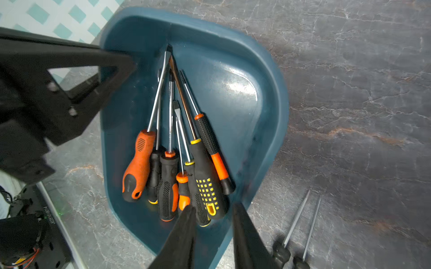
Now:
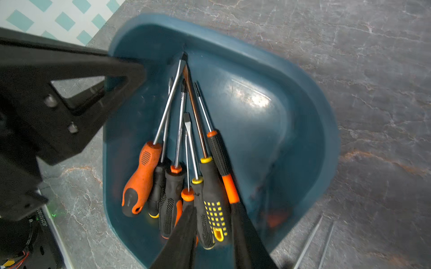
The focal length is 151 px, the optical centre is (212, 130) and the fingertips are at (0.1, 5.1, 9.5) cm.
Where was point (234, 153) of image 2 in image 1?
[220, 133]
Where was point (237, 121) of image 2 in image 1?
[221, 104]
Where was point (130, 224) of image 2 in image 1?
[131, 210]
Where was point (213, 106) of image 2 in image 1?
[198, 92]
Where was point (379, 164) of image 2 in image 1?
[360, 138]
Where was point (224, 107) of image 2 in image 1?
[208, 91]
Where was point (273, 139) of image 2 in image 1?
[252, 116]
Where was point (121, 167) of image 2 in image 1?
[120, 156]
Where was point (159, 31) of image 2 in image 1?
[142, 23]
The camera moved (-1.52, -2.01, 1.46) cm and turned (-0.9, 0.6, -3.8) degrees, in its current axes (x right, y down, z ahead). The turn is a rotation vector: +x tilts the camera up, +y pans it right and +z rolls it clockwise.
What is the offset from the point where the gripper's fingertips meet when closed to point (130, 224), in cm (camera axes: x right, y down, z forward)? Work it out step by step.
In image 1: (131, 210)
Lens distortion: small
With the camera's turn undone = (131, 210) rotated by (0.9, -0.6, 3.8) degrees = (125, 202)
Parallax in y = 202 - 224 = -22 px
Pixels from centre = 202 - 130 = 72 px
Depth = (focal length * move down - pixels from centre * move ahead) / parallax = (151 * (-2.01) - 72 * 1.46) / (-22) = (-303.51 - 105.12) / (-22) = -408.63 / (-22) = 18.6 cm
Right of the camera: about -10.2 cm
Down from the camera: about 10.8 cm
Offset = (right, down, depth) - fingertips = (-10.2, 10.8, 18.6) - (0.1, 5.1, 9.5) = (-10.3, 5.7, 9.1) cm
Between the fingers? no
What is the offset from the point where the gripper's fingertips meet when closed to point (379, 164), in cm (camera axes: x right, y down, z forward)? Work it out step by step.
In image 1: (360, 138)
Lens distortion: small
With the camera's turn undone = (360, 138) rotated by (0.9, -0.6, 3.8) degrees = (356, 145)
Parallax in x = 356 - 379 = -23 px
Pixels from centre = 356 - 212 = 144 px
Depth = (focal length * move right - pixels from centre * move ahead) / parallax = (151 * (-1.52) - 144 * 1.46) / (-23) = (-229.52 - 210.24) / (-23) = -439.76 / (-23) = 19.1 cm
Right of the camera: about 21.2 cm
Down from the camera: about 4.0 cm
Offset = (right, down, depth) - fingertips = (21.2, 4.0, 19.1) - (0.1, 5.1, 9.5) = (21.1, -1.1, 9.6) cm
Between the fingers? no
